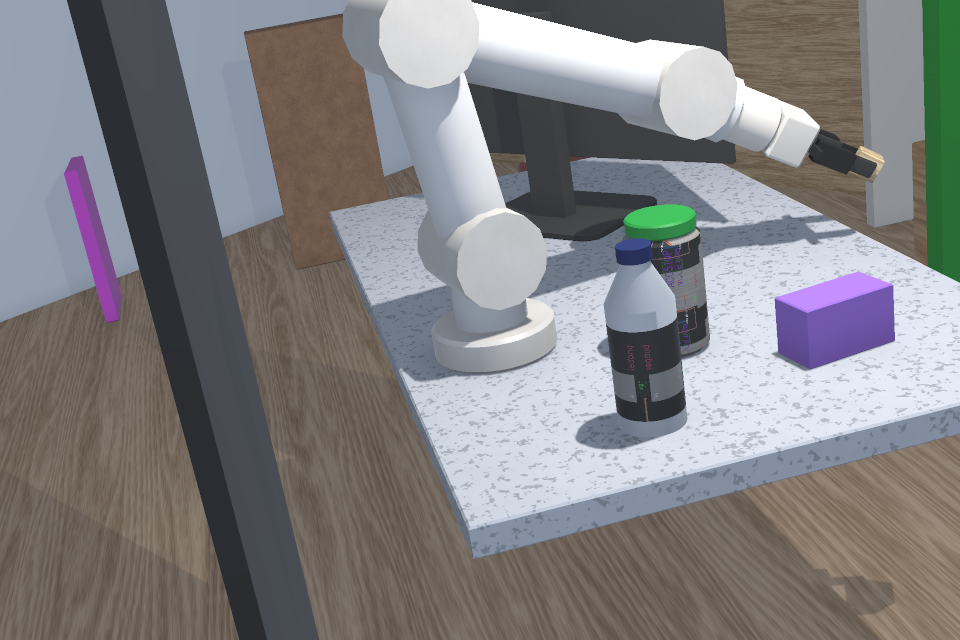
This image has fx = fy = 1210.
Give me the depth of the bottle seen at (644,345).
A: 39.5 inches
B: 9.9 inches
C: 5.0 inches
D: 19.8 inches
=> A: 39.5 inches
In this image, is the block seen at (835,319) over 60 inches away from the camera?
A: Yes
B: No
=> B: No
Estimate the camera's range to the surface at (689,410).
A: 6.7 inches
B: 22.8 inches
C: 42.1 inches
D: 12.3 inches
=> C: 42.1 inches
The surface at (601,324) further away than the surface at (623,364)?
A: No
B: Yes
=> B: Yes
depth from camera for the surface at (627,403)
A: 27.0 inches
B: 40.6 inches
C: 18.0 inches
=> B: 40.6 inches
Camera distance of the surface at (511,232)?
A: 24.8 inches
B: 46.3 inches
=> B: 46.3 inches
